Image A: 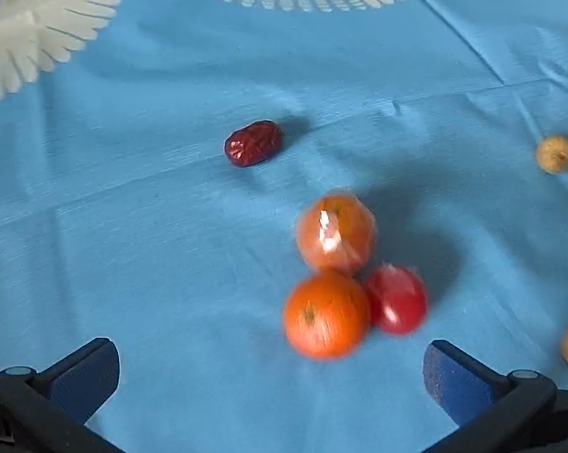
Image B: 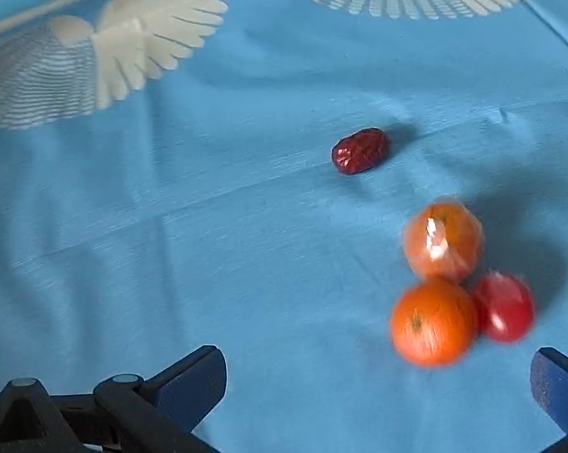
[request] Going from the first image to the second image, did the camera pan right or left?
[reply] left
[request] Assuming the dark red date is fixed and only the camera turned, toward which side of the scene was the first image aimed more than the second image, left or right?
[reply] right
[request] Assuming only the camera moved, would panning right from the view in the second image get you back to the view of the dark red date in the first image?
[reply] yes
